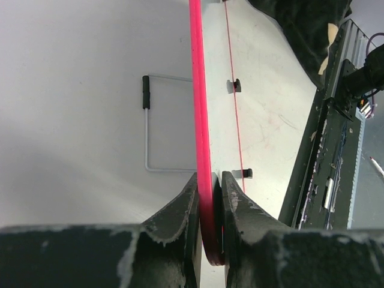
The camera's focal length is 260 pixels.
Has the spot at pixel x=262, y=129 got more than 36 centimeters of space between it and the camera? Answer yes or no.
Yes.

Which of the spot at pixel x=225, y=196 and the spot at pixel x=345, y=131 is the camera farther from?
The spot at pixel x=345, y=131.

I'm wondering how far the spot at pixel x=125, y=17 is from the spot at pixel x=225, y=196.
Around 41.2 centimeters.

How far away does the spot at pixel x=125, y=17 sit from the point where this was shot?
Around 42.9 centimeters.

